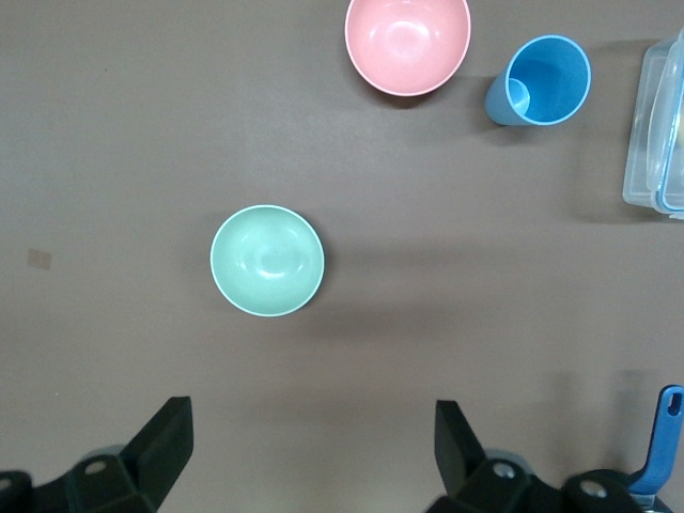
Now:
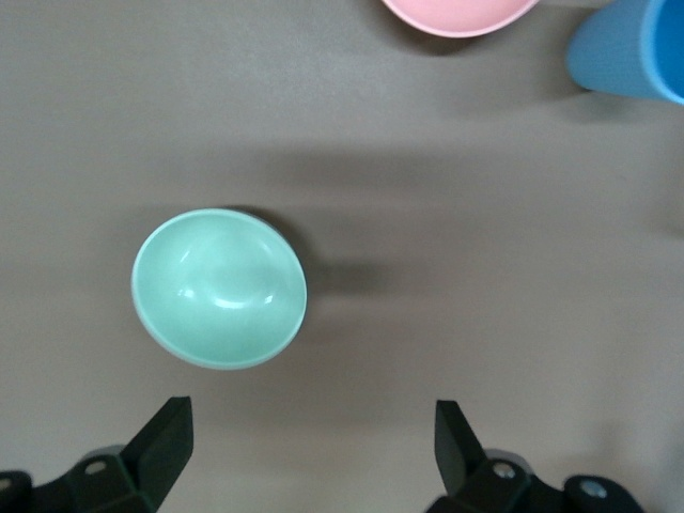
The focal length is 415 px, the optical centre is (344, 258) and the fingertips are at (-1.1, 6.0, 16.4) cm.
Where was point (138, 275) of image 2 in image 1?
[215, 249]
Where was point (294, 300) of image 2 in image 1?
[315, 268]
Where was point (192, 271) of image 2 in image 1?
[247, 252]
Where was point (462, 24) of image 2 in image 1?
[413, 87]
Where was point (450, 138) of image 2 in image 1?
[416, 159]
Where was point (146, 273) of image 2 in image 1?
[219, 249]
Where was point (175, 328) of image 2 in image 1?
[234, 291]
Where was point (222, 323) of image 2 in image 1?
[266, 287]
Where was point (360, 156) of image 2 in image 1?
[357, 173]
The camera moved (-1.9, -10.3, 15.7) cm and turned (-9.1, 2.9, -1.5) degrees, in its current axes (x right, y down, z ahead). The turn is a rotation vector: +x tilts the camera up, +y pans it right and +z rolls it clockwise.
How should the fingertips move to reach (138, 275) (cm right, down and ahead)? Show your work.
Match in image 1: (215, 249)
Lens distortion: small
Without the rotation = (215, 249) rotated by (9.1, -2.9, 1.5) degrees = (190, 178)
Disparity in y = 178 - 275 = -97 px
Pixels from centre = 178 - 258 = -80 px
Depth = (focal length × move down - pixels from centre × move ahead) / disparity = (415 × (-10.3) - (-80) × 15.7) / (-97) = (-4274.5 - (-1256)) / (-97) = -3018.5 / (-97) = 31.1 cm
Right of the camera = (x - centre x) × depth / focal length = (138 - 344) × 31.1 / 415 = -15.4 cm
Down from the camera = (y - centre y) × depth / focal length = (275 - 258) × 31.1 / 415 = 1.3 cm
From the fingertips = (right, down, depth) - fingertips = (-15.4, 1.3, 31.1) - (-1.1, 6.0, 16.4) = (-14.3, -4.7, 14.7) cm
Between the fingers? no
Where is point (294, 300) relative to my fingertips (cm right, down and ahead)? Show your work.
Match in image 1: (315, 268)
Lens distortion: small
Without the rotation = (315, 268) rotated by (9.1, -2.9, 1.5) degrees = (294, 201)
Disparity in y = 201 - 300 = -99 px
Pixels from centre = 201 - 258 = -57 px
Depth = (focal length × move down - pixels from centre × move ahead) / disparity = (415 × (-10.3) - (-57) × 15.7) / (-99) = (-4274.5 - (-894.9)) / (-99) = -3379.6 / (-99) = 34.1 cm
Right of the camera = (x - centre x) × depth / focal length = (294 - 344) × 34.1 / 415 = -4.1 cm
Down from the camera = (y - centre y) × depth / focal length = (300 - 258) × 34.1 / 415 = 3.5 cm
From the fingertips = (right, down, depth) - fingertips = (-4.1, 3.5, 34.1) - (-1.1, 6.0, 16.4) = (-3.0, -2.5, 17.7) cm
Between the fingers? no
